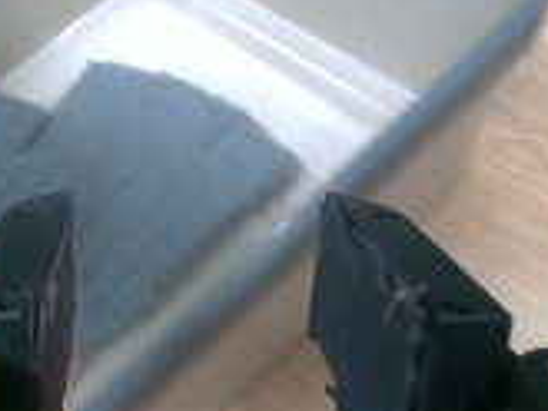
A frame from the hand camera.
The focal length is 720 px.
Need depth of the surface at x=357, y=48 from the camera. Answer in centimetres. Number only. 28.6
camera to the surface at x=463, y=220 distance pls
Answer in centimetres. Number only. 25.9
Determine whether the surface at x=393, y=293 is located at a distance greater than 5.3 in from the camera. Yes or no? No
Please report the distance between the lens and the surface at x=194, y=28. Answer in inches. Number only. 12.3
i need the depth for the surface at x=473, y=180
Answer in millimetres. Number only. 267
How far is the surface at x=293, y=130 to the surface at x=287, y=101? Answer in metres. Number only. 0.015
